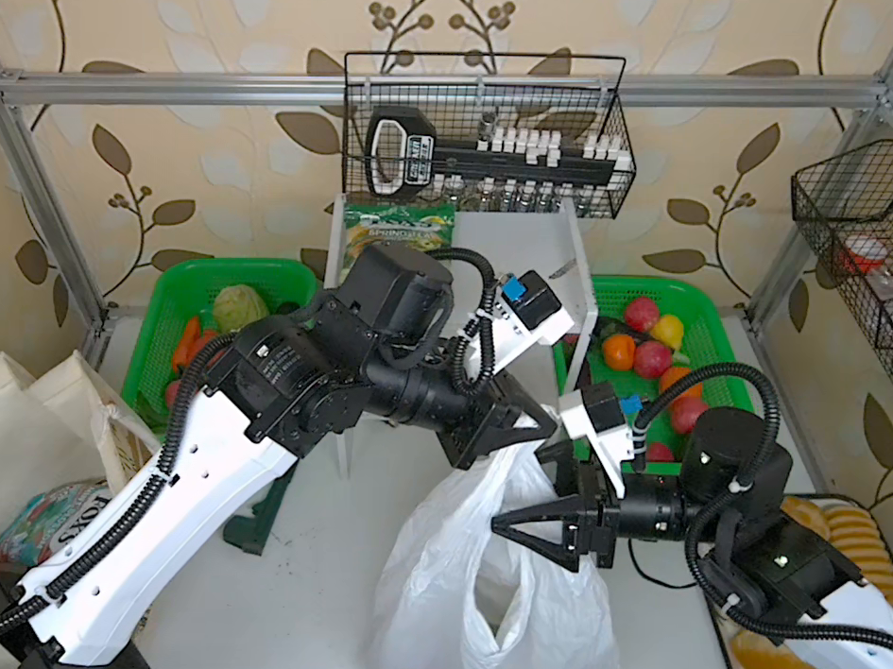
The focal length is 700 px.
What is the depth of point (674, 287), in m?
1.136
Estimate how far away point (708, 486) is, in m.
0.535
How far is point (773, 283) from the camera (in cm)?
118.5
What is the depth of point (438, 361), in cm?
51.7
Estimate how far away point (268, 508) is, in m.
0.970
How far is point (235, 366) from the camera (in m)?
0.439
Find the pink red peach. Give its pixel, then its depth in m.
(654, 360), 1.082 m
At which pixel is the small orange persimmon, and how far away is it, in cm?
(620, 351), 110.3 cm
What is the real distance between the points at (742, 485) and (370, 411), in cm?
28.0
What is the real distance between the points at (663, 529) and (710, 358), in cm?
58.0
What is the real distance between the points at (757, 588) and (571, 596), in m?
0.166
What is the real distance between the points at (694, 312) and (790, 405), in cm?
23.6
